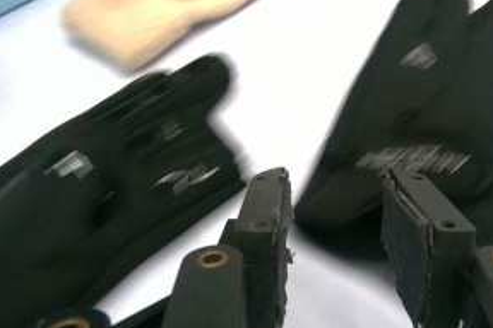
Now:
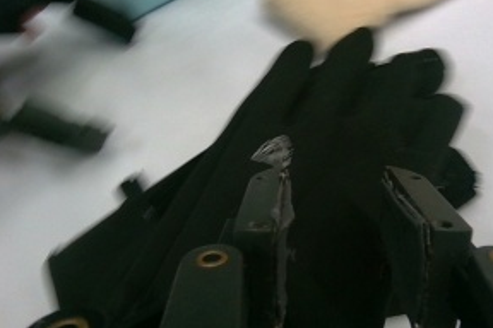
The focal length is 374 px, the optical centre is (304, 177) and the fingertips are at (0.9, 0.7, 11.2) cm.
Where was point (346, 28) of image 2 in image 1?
[141, 42]
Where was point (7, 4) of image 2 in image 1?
out of view
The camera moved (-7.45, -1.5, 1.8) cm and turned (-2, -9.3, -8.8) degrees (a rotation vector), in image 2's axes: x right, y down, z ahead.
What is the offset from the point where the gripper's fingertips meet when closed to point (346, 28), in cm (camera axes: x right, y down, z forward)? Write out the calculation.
Match in image 1: (141, 42)
Lens distortion: small
With the camera's turn undone = (141, 42) rotated by (2, 9.3, 8.8) degrees = (229, 16)
Disparity in x = 229 - 346 = -117 px
Pixels from centre = 229 - 304 = -75 px
Depth = (focal length * move right - pixels from centre * move ahead) / disparity = (374 * (-7.45) - (-75) * 1.8) / (-117) = (-2786.3 - (-135)) / (-117) = -2651.3 / (-117) = 22.7 cm
Right of the camera = (x - centre x) * depth / focal length = (346 - 304) * 22.7 / 374 = 2.5 cm
Down from the camera = (y - centre y) * depth / focal length = (28 - 177) * 22.7 / 374 = -9.0 cm
Offset = (right, down, depth) - fingertips = (2.5, -9.0, 22.7) - (0.9, 0.7, 11.2) = (1.6, -9.7, 11.5) cm
Is that point where the fingertips would close? no
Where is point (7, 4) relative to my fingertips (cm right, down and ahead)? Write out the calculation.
Match in image 1: out of view, so can't triangulate
Depth by eye ~ 20.3 cm
Right of the camera ~ -16.3 cm
Down from the camera ~ -9.5 cm
Offset = (right, down, depth) - fingertips = (-16.3, -9.5, 20.3) - (0.9, 0.7, 11.2) = (-17.2, -10.2, 9.1) cm
Is that point where the fingertips would close? no
